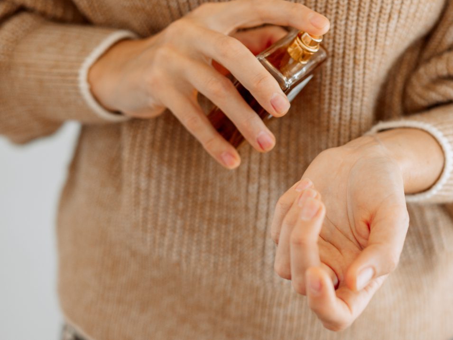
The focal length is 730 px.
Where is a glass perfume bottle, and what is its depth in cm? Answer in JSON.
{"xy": [284, 70], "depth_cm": 52.2}
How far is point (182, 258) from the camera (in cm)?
64.8
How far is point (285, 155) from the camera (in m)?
0.61
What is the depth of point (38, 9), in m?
0.66
